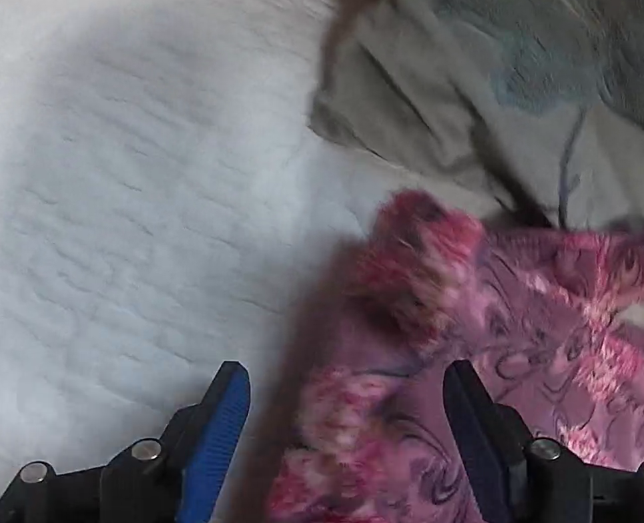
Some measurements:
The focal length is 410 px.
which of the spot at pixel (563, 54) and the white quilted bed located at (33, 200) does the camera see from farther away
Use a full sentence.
When the spot at pixel (563, 54) and the white quilted bed located at (33, 200) are compared by camera distance, the farther is the spot at pixel (563, 54).
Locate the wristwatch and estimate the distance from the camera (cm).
I can't find the wristwatch in this picture.
